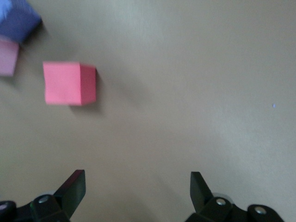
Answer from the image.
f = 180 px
Find the true width of the red block @ 70,83. (in centimetres) Leave out the unit.
Answer:
7.9
